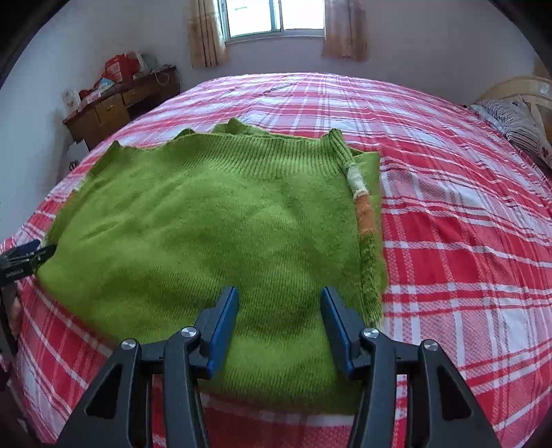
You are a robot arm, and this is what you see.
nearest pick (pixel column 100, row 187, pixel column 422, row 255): pixel column 422, row 255
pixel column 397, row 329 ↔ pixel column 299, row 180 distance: 136 mm
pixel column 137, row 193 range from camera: 196 mm
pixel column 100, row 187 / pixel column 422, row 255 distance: 403 mm
